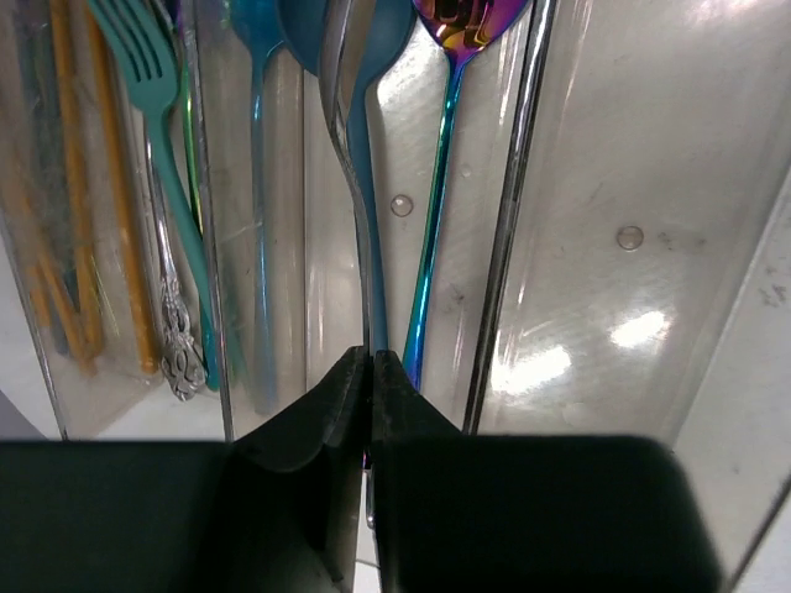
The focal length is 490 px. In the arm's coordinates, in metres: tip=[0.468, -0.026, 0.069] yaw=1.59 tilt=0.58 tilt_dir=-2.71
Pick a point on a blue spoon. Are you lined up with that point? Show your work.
Blue spoon: pixel (262, 222)
Where the gripper would land: (407, 308)
Error right in the image ≈ -0.059 m
Error up in the image ≈ 0.031 m
Image right, in the arm's axes = (cos(yaw), sin(yaw)) = (cos(1.59), sin(1.59)) = (-0.019, 1.000)
Image up, in the arm's axes = (-sin(yaw), cos(yaw)) = (-1.000, -0.019)
Move = error right * image right + error up * image up = -0.059 * (-0.019, 1.000) + 0.031 * (-1.000, -0.019) = (-0.030, -0.060) m
Target = tip + move = (0.468, -0.026) + (-0.030, -0.060) = (0.438, -0.086) m
Length of the move = sqrt((-0.030)^2 + (-0.060)^2) = 0.067 m
Lined up (within 0.02 m)? 0.067 >= 0.02, so no
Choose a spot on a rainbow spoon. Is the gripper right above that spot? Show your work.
Rainbow spoon: pixel (433, 222)
Where the gripper would land: (407, 308)
Error right in the image ≈ 0.010 m
Error up in the image ≈ 0.035 m
Image right, in the arm's axes = (cos(yaw), sin(yaw)) = (cos(1.59), sin(1.59)) = (-0.019, 1.000)
Image up, in the arm's axes = (-sin(yaw), cos(yaw)) = (-1.000, -0.019)
Move = error right * image right + error up * image up = 0.010 * (-0.019, 1.000) + 0.035 * (-1.000, -0.019) = (-0.035, 0.009) m
Target = tip + move = (0.468, -0.026) + (-0.035, 0.009) = (0.433, -0.017) m
Length of the move = sqrt((-0.035)^2 + 0.009^2) = 0.036 m
Lined up (within 0.02 m)? 0.036 >= 0.02, so no
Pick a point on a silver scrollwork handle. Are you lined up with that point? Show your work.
Silver scrollwork handle: pixel (177, 340)
Where the gripper would land: (407, 308)
Error right in the image ≈ -0.115 m
Error up in the image ≈ -0.029 m
Image right, in the arm's axes = (cos(yaw), sin(yaw)) = (cos(1.59), sin(1.59)) = (-0.019, 1.000)
Image up, in the arm's axes = (-sin(yaw), cos(yaw)) = (-1.000, -0.019)
Move = error right * image right + error up * image up = -0.115 * (-0.019, 1.000) + (-0.029) * (-1.000, -0.019) = (0.031, -0.114) m
Target = tip + move = (0.468, -0.026) + (0.031, -0.114) = (0.499, -0.140) m
Length of the move = sqrt(0.031^2 + (-0.114)^2) = 0.118 m
Lined up (within 0.02 m)? 0.118 >= 0.02, so no
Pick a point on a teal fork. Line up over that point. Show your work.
Teal fork: pixel (136, 62)
Where the gripper would land: (407, 308)
Error right in the image ≈ -0.102 m
Error up in the image ≈ 0.090 m
Image right, in the arm's axes = (cos(yaw), sin(yaw)) = (cos(1.59), sin(1.59)) = (-0.019, 1.000)
Image up, in the arm's axes = (-sin(yaw), cos(yaw)) = (-1.000, -0.019)
Move = error right * image right + error up * image up = -0.102 * (-0.019, 1.000) + 0.090 * (-1.000, -0.019) = (-0.088, -0.104) m
Target = tip + move = (0.468, -0.026) + (-0.088, -0.104) = (0.380, -0.130) m
Length of the move = sqrt((-0.088)^2 + (-0.104)^2) = 0.136 m
Lined up before moving (within 0.02 m)? 0.136 >= 0.02, so no
